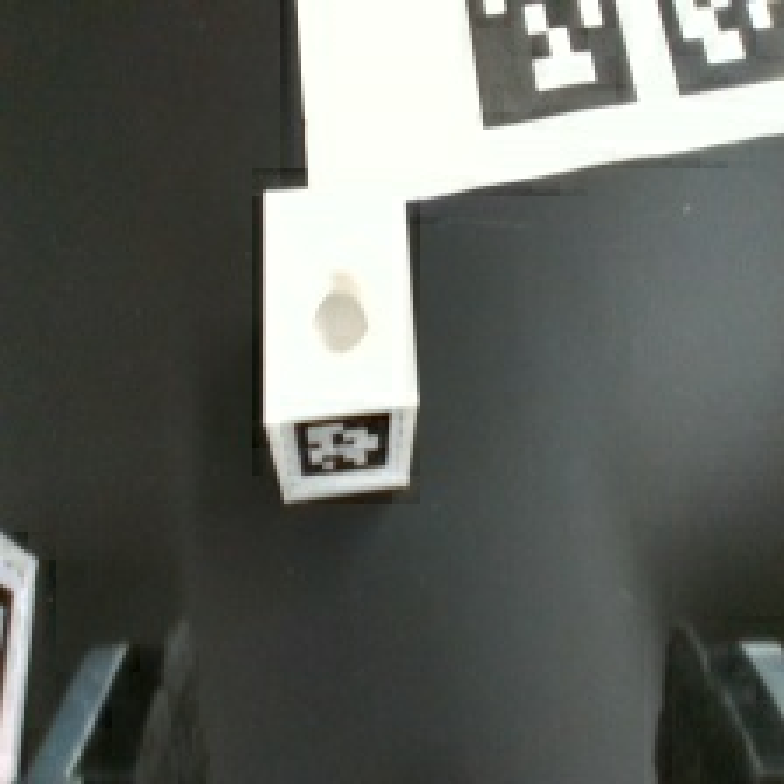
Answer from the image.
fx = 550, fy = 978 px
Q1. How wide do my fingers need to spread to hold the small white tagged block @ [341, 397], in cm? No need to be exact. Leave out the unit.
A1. 3

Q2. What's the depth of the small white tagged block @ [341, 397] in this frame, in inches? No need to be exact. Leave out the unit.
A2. 4

